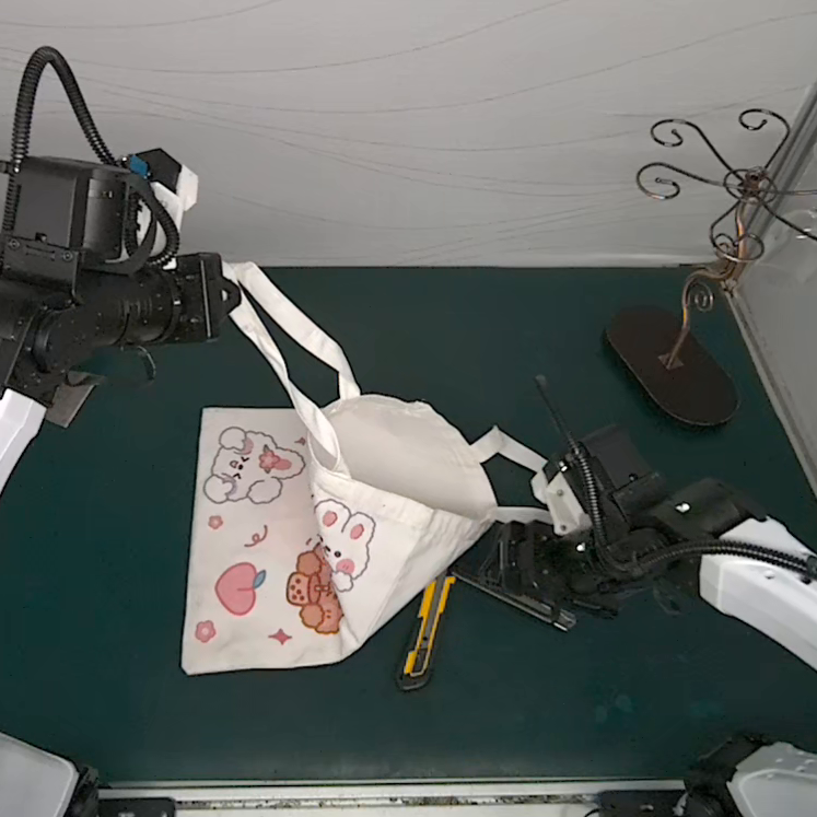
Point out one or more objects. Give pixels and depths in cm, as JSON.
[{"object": "copper jewelry stand black base", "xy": [646, 343], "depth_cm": 111.4}]
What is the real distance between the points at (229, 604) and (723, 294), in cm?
88.3
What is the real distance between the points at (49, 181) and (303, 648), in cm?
58.5
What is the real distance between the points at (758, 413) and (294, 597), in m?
0.672
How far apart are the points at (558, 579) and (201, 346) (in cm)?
39.7
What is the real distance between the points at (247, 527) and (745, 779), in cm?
54.8
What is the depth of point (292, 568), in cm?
91.4
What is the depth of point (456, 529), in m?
0.850
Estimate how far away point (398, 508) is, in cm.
80.7
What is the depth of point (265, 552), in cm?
93.4
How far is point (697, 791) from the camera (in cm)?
67.9
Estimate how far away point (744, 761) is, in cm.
65.9
